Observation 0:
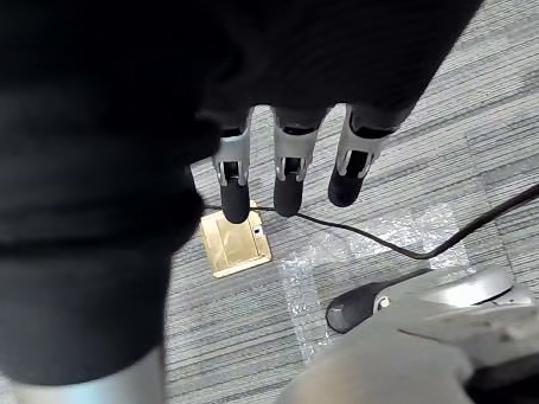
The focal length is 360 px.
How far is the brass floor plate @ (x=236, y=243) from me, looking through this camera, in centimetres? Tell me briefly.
The estimated depth of the brass floor plate @ (x=236, y=243) from the camera is 65.6 centimeters.
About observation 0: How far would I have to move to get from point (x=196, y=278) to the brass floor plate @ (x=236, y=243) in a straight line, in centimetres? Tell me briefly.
The direct distance between point (x=196, y=278) and the brass floor plate @ (x=236, y=243) works out to 9.7 centimeters.
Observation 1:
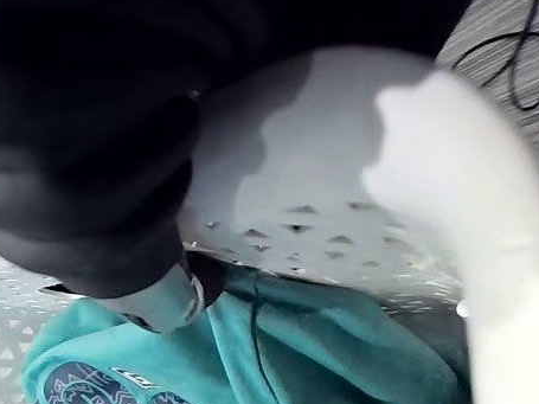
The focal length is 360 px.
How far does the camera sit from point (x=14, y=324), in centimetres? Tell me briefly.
The camera is separated from point (x=14, y=324) by 20.5 centimeters.
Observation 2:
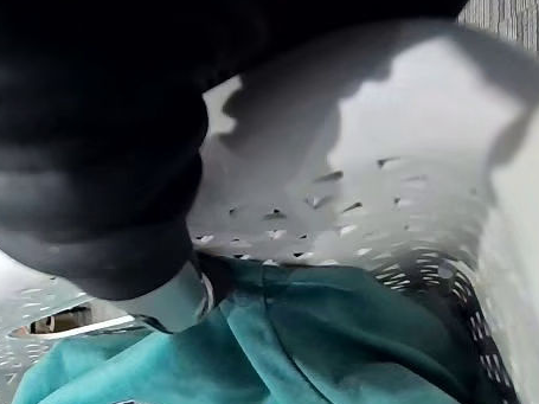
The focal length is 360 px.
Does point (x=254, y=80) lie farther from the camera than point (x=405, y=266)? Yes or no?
no
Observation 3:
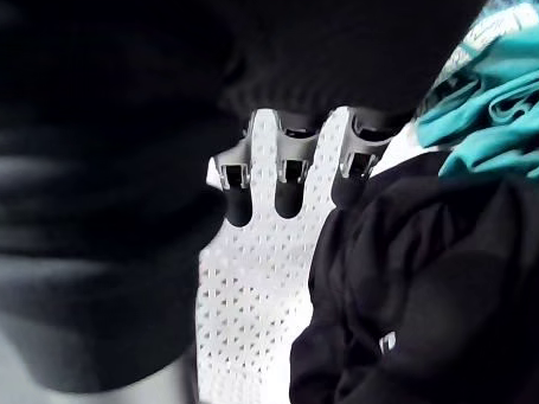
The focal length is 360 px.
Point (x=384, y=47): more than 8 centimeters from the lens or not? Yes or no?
no
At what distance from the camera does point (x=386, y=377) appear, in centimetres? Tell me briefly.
Measured from the camera, point (x=386, y=377) is 17.1 centimeters away.
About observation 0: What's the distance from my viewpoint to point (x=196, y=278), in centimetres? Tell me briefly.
Measured from the camera, point (x=196, y=278) is 65.7 centimeters away.
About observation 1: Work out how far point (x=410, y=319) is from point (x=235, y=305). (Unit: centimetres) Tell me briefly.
The straight-line distance between point (x=410, y=319) and point (x=235, y=305) is 8.0 centimeters.
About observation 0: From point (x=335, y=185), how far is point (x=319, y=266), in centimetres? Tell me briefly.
The 3D distance between point (x=335, y=185) and point (x=319, y=266) comes to 46.3 centimeters.
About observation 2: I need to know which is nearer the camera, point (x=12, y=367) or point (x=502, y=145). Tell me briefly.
Comparing point (x=12, y=367) with point (x=502, y=145), the nearer to the camera is point (x=502, y=145).
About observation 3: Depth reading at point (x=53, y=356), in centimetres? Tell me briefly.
The estimated depth of point (x=53, y=356) from the camera is 5.5 centimeters.
